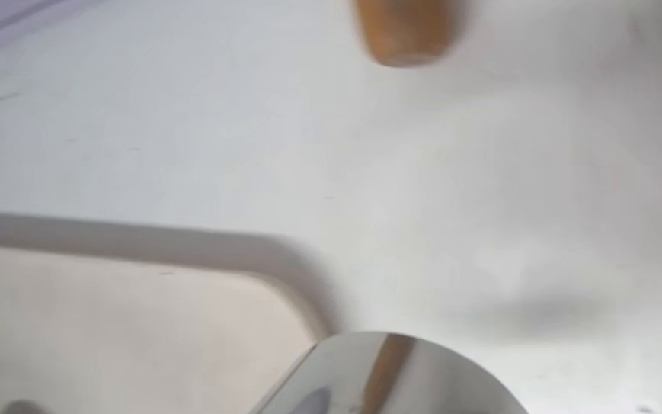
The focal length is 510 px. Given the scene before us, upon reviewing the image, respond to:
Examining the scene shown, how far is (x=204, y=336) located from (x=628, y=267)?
0.164 meters

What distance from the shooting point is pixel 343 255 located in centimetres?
18.4

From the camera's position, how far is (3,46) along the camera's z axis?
0.262 metres

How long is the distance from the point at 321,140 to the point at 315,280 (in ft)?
0.151

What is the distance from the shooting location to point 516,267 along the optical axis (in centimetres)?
15.0

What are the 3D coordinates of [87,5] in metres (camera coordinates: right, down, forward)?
(-0.083, -0.068, 0.231)

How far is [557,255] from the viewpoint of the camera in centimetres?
14.3

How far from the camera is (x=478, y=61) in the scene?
151mm

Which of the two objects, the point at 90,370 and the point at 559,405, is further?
the point at 90,370

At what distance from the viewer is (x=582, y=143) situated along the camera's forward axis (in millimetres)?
136

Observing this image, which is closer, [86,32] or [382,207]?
[382,207]

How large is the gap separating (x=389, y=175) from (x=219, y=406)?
0.388 ft

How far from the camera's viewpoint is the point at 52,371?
0.908ft

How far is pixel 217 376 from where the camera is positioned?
0.730ft

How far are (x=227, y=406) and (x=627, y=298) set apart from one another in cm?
16.2

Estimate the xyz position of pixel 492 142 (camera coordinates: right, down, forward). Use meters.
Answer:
(0.049, -0.019, 0.151)

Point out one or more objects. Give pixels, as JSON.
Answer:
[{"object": "metal ring cutter", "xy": [372, 411]}]

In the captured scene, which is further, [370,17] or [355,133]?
[355,133]
